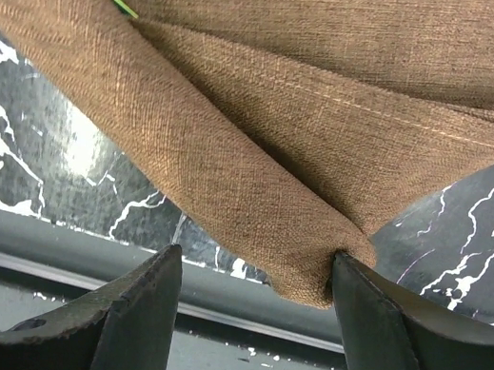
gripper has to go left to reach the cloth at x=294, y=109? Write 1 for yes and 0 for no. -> 0
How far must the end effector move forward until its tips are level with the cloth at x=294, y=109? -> 26 millimeters from the fingertips.
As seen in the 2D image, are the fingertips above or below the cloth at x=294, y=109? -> In the 2D image, the fingertips are below the cloth at x=294, y=109.
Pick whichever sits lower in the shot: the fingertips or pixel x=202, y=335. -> In the shot, pixel x=202, y=335 appears lower than the fingertips.
